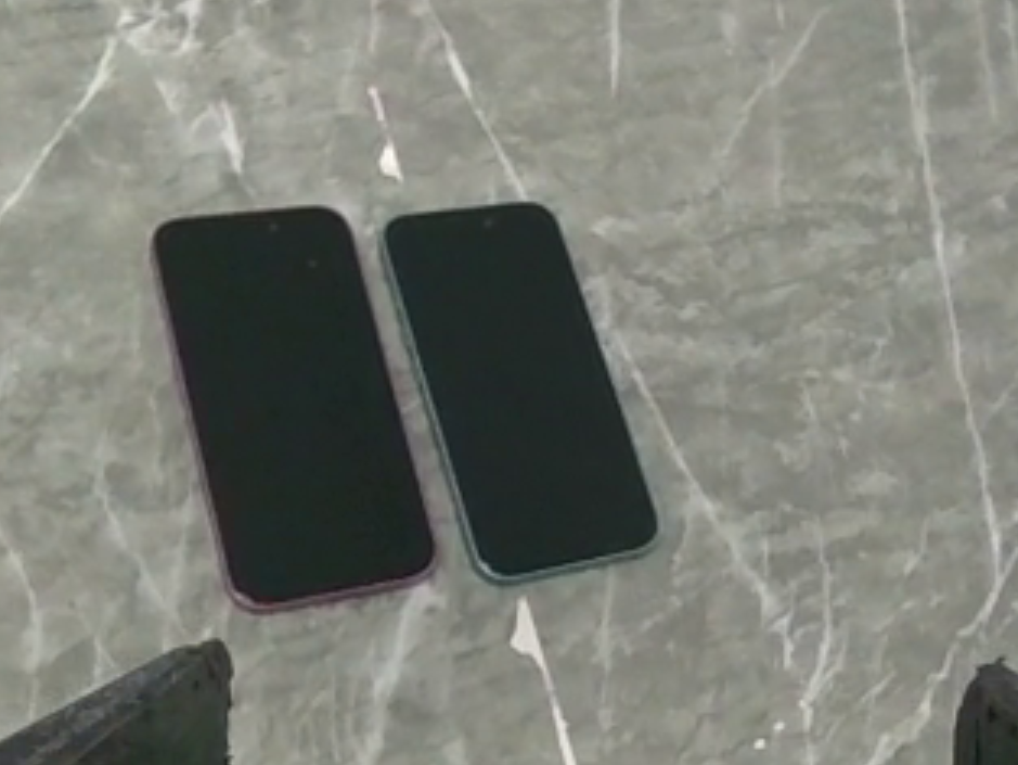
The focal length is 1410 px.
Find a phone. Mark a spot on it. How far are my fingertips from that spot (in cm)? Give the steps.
Where the fingertips would meet: at (589, 685), depth ~ 14.9 cm
Phone: at (320, 519), depth ~ 47.0 cm
Forward = object depth - fingertip depth = 47.0 - 14.9 = 32.1 cm
Right of the fingertips ~ -10.3 cm
Down from the fingertips ~ -1.8 cm
Straight-line distance = sqrt(forward**2 + right**2 + down**2) = sqrt(32.1**2 + (-10.3)**2 + (-1.8)**2) = 33.8 cm
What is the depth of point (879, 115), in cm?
64.0
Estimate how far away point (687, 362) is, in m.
0.553
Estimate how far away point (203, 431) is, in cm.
46.8
